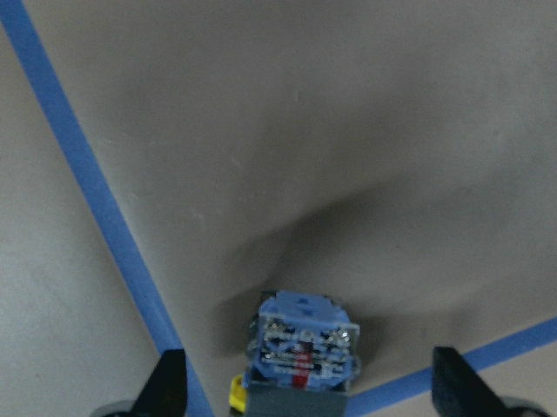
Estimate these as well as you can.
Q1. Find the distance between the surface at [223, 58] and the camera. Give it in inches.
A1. around 5.6 inches

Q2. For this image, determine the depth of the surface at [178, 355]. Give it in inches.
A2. around 5.4 inches

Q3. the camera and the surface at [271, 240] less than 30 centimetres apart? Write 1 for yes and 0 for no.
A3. 1

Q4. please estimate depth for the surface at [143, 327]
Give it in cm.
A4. around 15.4 centimetres

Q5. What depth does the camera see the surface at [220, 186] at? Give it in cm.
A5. around 14.8 centimetres

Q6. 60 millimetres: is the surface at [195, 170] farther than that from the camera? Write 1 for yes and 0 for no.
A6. 1

